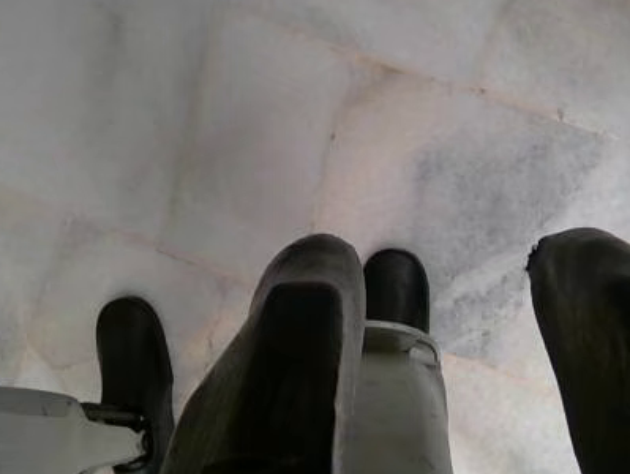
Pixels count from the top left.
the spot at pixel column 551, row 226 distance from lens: 61.7 cm.
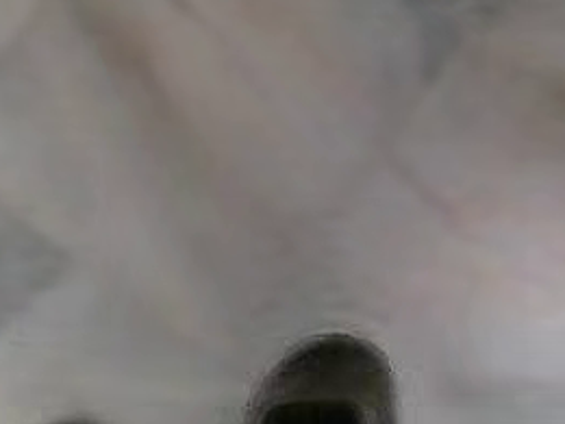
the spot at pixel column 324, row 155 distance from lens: 66.4 cm.
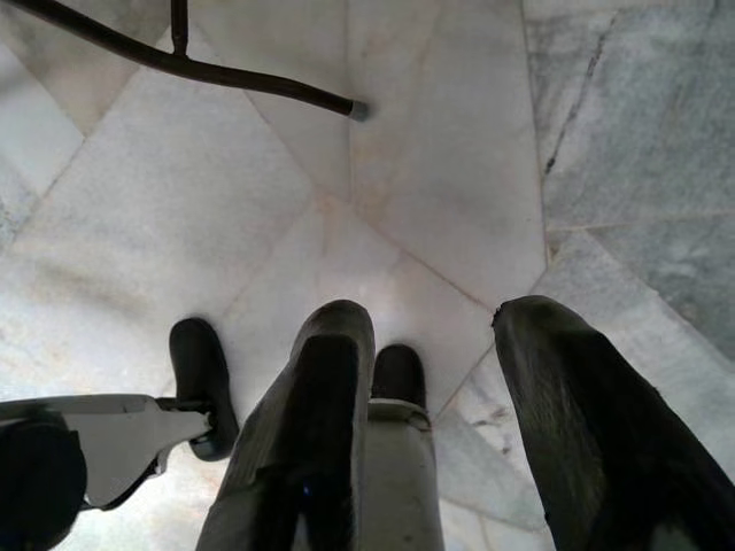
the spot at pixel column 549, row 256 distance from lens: 62.6 cm.
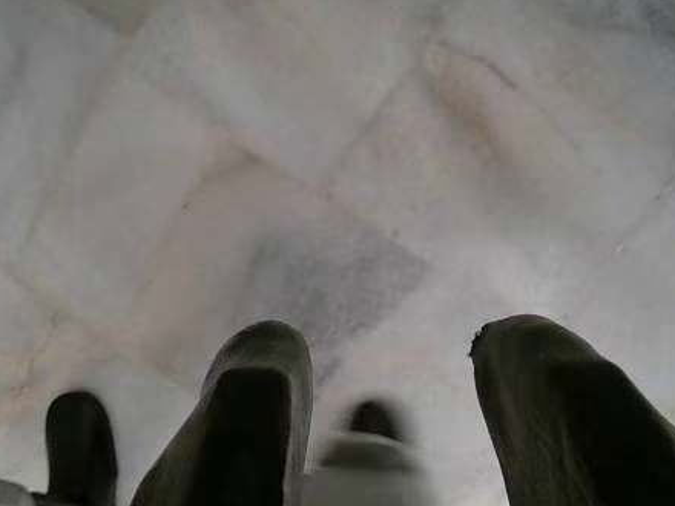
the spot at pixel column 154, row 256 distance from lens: 66.6 cm.
